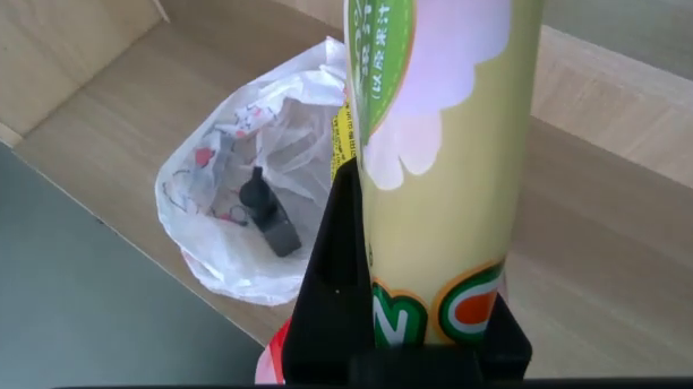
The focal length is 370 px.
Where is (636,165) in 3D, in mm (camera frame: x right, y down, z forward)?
(404, -40, 509)

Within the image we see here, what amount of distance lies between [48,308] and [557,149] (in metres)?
1.406

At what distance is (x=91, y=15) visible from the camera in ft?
1.868

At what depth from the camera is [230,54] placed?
604mm

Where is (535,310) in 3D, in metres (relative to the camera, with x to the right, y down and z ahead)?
(0.232, 0.143, 0.453)

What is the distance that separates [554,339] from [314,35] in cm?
56.0

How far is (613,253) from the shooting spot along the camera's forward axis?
47.5 centimetres

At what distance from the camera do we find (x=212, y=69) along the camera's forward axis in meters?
0.594

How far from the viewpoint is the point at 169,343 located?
1.055m

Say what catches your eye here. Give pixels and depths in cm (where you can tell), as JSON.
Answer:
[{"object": "package", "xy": [438, 158]}, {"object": "bag", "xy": [205, 182], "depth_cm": 49.6}]

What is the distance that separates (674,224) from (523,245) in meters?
0.201

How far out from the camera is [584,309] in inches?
17.77

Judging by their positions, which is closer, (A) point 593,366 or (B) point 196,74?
(A) point 593,366

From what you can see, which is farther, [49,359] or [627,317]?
[49,359]

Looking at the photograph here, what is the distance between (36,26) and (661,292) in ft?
2.985

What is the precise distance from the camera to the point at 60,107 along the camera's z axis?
0.578 m

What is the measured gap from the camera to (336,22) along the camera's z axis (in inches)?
23.03
